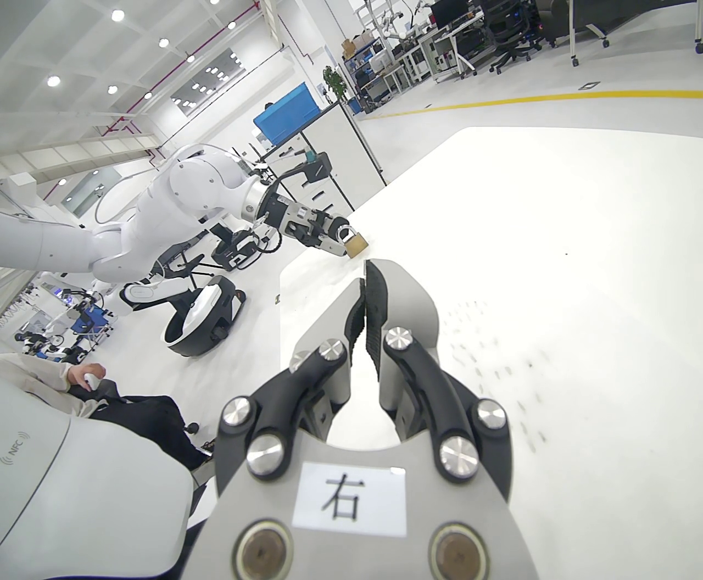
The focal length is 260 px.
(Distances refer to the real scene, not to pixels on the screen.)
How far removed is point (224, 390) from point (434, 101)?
4.660 metres

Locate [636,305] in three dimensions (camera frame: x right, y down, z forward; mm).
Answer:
(217, 26, 195)

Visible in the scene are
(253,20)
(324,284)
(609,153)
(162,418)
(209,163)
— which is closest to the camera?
(609,153)

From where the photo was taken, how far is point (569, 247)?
264 millimetres

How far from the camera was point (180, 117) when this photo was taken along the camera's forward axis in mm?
5386

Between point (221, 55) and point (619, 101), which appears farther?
point (221, 55)

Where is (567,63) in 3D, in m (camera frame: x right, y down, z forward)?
(2.001, -2.006, 2.365)

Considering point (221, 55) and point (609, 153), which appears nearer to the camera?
point (609, 153)

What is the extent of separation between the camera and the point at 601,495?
0.137 meters

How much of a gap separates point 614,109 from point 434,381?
92.69 inches

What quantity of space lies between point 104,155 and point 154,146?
0.953 meters

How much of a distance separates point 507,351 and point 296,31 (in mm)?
7215

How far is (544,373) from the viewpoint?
0.662 ft

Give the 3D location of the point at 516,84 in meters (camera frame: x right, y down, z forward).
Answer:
(1.670, -1.994, 2.699)

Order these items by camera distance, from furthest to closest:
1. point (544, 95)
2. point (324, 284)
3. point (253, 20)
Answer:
point (253, 20) > point (544, 95) > point (324, 284)

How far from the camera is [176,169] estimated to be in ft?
1.227

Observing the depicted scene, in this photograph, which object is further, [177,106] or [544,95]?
[177,106]

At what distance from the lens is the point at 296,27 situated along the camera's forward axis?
5.154 meters

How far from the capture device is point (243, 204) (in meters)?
0.417

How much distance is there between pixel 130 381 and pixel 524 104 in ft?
16.684

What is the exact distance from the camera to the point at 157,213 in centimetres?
39.8

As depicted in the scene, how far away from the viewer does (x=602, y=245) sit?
0.802 feet

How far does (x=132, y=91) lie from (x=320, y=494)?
25.326 feet
